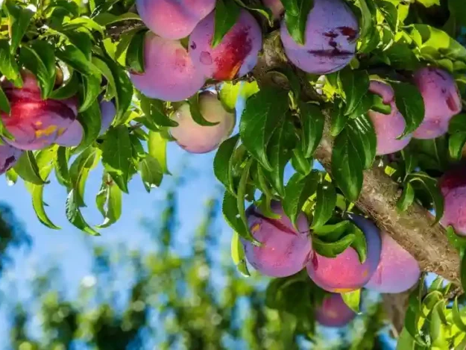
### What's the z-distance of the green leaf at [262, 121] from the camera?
0.76 m

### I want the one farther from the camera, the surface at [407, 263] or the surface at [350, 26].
the surface at [407, 263]

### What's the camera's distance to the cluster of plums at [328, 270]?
0.87 m

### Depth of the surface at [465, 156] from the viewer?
0.89 m

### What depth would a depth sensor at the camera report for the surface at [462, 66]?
0.87 m

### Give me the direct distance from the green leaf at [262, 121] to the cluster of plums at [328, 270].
0.16 m

